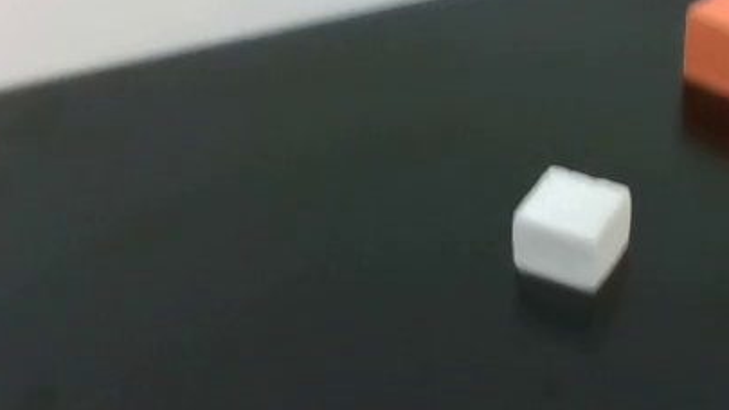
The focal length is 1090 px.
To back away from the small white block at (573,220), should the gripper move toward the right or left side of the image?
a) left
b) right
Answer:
a
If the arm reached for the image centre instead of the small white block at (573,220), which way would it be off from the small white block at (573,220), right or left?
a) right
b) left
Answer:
b
